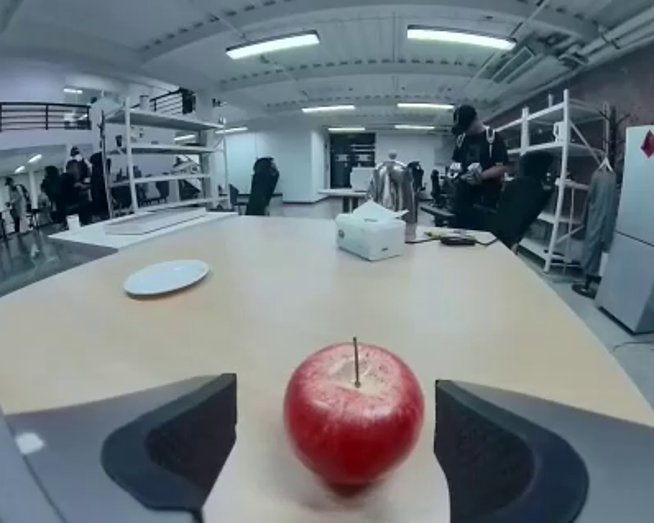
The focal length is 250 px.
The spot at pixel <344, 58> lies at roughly 3.27 m from the camera.
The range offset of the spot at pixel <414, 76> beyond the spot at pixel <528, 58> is 1.55 m.
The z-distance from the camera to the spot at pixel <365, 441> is 0.10 m.
